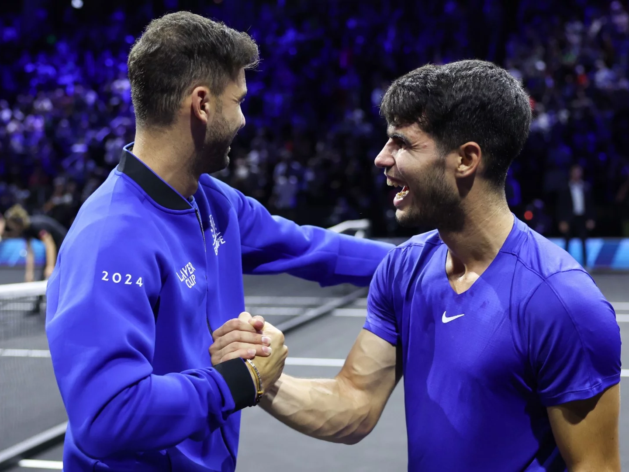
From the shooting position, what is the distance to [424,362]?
216 centimetres

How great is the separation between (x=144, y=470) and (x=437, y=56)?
1785 cm

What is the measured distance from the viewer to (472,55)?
19024 mm

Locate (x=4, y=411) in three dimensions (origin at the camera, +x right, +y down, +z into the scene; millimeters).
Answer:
(-2625, 1489, 6407)

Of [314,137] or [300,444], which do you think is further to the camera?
[314,137]

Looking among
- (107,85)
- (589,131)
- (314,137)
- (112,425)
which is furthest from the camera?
(107,85)

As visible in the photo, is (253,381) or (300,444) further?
(300,444)

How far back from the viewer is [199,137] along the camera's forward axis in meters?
2.13

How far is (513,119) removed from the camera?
204 cm

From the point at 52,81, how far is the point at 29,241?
1317 cm

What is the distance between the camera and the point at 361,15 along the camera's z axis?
21.3 meters

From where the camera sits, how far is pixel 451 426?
205 centimetres

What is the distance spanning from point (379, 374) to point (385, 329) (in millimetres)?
163

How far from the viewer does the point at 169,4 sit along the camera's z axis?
26071 millimetres

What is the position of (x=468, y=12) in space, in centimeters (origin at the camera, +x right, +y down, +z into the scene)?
(408, -591, 1999)

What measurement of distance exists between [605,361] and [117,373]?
1152mm

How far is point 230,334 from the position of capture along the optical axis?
6.89ft

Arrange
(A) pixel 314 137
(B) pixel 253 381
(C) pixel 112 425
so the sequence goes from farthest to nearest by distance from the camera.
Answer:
(A) pixel 314 137 → (B) pixel 253 381 → (C) pixel 112 425

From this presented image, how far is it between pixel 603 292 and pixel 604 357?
1102 cm

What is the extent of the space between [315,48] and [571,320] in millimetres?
19971

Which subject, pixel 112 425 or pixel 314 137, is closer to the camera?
pixel 112 425

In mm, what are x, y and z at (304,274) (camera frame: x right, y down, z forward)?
(-39, 147, 2900)

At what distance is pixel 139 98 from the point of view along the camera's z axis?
211 centimetres
